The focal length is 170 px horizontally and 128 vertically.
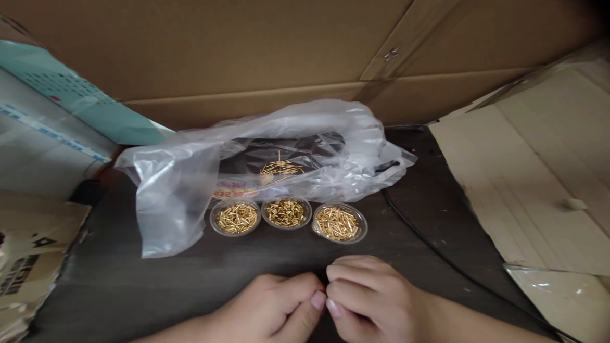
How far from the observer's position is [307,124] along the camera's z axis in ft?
0.407

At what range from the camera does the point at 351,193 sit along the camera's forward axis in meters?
0.280

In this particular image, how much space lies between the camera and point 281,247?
0.237 m

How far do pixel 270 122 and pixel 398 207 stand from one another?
0.998ft

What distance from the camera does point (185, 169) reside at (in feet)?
0.326

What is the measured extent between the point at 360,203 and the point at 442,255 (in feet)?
0.451

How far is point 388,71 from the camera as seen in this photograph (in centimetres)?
24.9

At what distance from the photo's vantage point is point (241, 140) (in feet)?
0.966

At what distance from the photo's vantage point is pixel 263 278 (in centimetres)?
16.8

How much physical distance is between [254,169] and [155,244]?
224mm

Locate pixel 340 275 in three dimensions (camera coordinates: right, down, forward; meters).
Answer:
(0.033, 0.134, 0.175)

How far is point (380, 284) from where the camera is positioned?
168 millimetres

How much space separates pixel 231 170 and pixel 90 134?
296 mm

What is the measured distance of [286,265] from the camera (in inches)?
8.75

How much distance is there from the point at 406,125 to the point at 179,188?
53.6 cm

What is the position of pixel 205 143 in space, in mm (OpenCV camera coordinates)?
(-67, -26, 102)

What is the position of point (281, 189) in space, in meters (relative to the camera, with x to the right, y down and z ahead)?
(-0.040, 0.038, 0.273)

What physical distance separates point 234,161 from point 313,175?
15.8 cm
